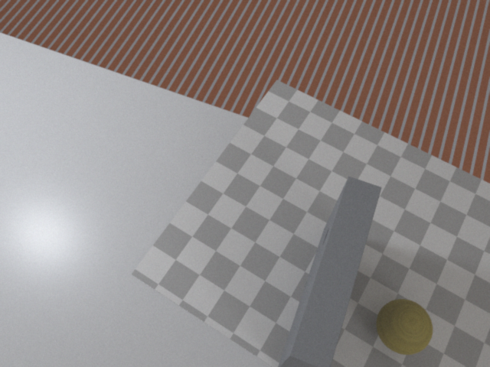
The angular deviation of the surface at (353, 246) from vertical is 90°.
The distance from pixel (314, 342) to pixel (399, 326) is 13 centimetres.
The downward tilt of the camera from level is 63°.
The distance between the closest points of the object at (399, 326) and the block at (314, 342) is 5 centimetres.
